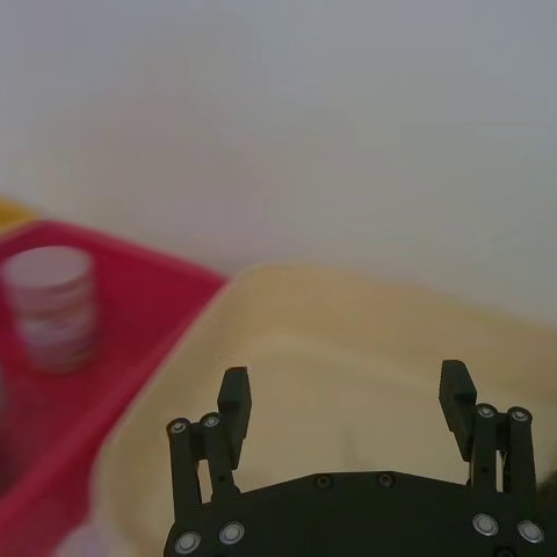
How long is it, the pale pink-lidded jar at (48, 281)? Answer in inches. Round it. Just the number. 3
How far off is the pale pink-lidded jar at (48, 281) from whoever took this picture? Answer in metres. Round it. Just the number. 0.28
